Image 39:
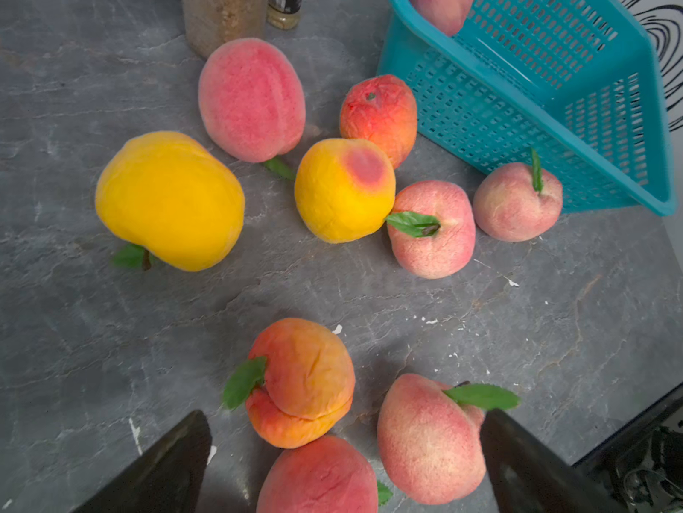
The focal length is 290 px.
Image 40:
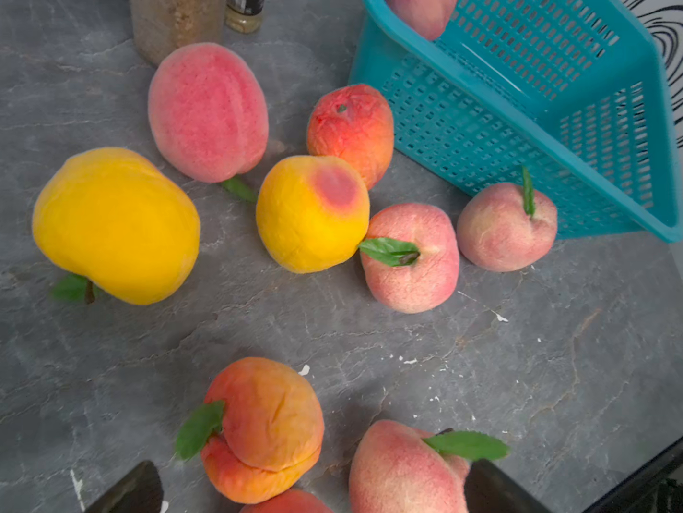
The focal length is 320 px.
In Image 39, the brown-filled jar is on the left.
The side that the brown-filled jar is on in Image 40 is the left.
